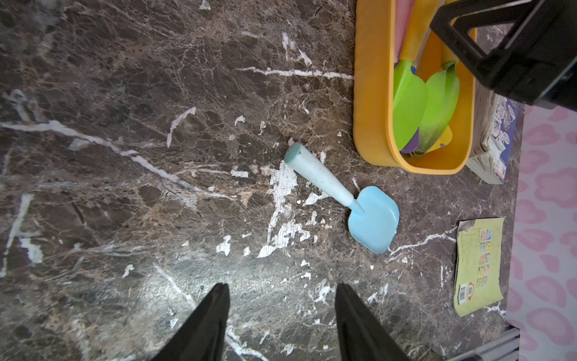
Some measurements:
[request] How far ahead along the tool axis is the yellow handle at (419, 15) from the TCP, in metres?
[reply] 0.219 metres.
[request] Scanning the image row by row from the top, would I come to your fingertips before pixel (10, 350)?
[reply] Yes.
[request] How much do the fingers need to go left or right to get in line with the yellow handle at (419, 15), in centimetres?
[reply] 15.6 centimetres to the right, approximately.
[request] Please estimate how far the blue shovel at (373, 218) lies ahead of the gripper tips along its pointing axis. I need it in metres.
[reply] 0.157 metres forward.
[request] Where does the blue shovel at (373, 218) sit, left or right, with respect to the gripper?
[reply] Right for the blue shovel at (373, 218).
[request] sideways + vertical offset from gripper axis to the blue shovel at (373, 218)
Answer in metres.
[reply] Shift 0.123 metres to the right and 0.078 metres down.
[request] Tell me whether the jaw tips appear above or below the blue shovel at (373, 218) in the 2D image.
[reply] The jaw tips appear below the blue shovel at (373, 218) in the 2D image.
